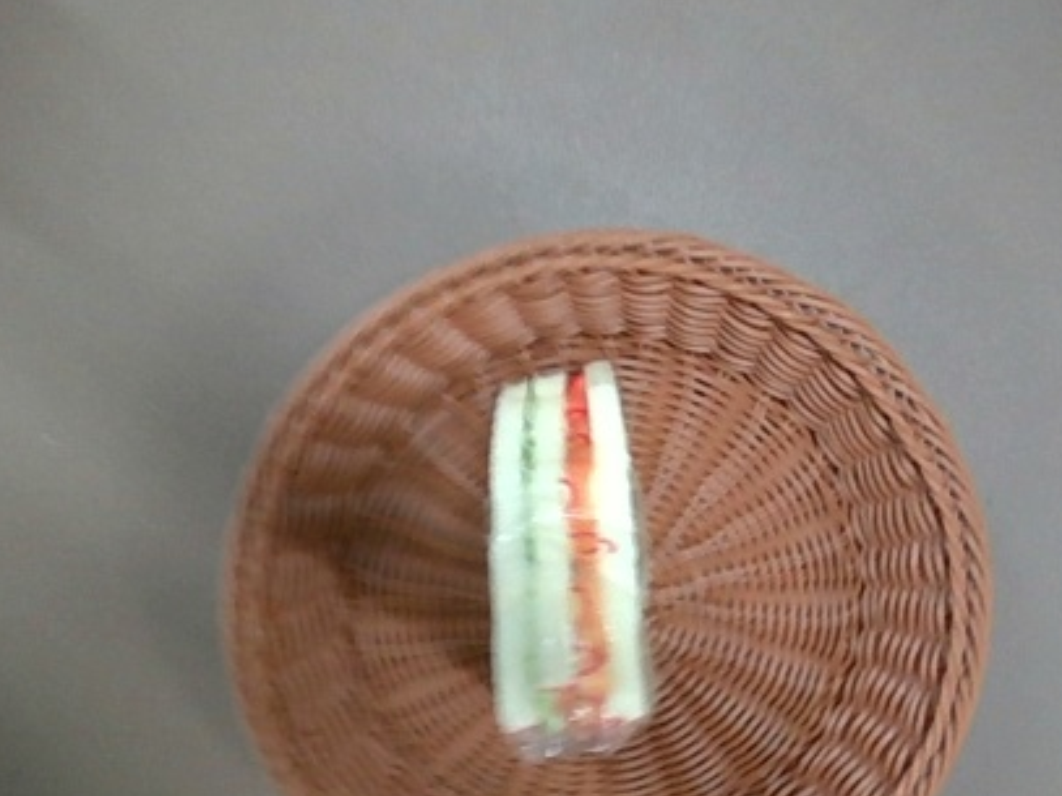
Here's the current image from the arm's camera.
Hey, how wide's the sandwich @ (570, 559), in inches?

2.1 inches

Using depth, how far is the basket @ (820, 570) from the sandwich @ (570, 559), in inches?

5.2 inches

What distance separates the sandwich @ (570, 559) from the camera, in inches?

13.5 inches

